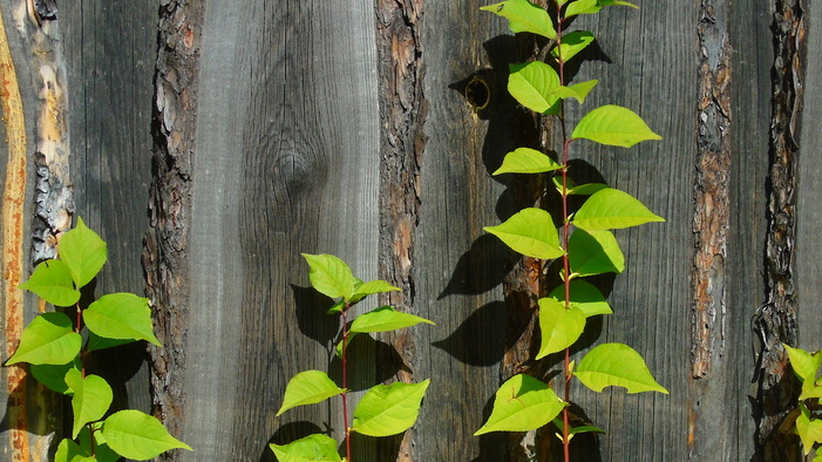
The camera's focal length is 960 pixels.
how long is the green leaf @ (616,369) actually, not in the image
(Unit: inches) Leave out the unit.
2.7
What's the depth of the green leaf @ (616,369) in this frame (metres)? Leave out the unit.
0.702
